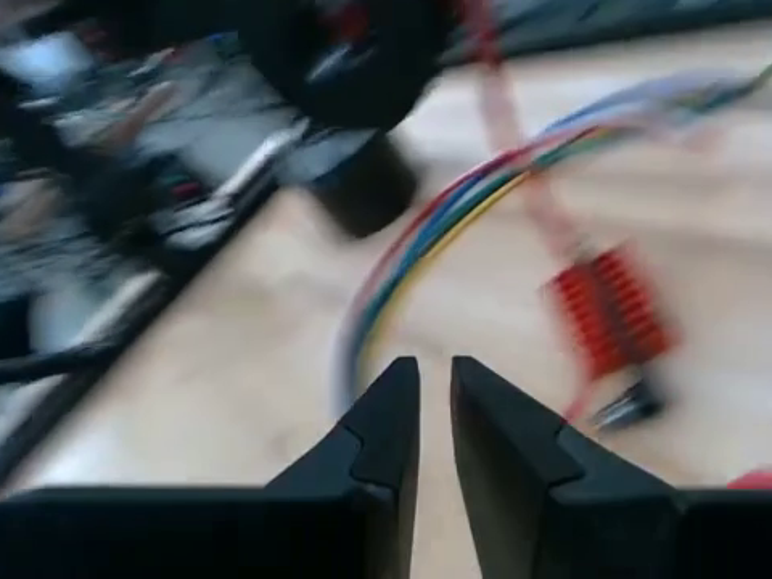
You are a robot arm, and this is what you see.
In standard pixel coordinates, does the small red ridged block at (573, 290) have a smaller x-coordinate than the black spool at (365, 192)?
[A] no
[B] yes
[A]
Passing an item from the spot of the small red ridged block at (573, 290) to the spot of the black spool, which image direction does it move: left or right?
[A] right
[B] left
[B]
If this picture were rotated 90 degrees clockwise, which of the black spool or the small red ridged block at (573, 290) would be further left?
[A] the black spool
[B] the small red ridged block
[B]
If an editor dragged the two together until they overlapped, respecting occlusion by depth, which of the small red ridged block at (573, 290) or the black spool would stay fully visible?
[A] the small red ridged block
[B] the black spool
[A]
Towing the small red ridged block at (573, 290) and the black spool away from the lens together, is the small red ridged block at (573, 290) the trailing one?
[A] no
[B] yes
[B]
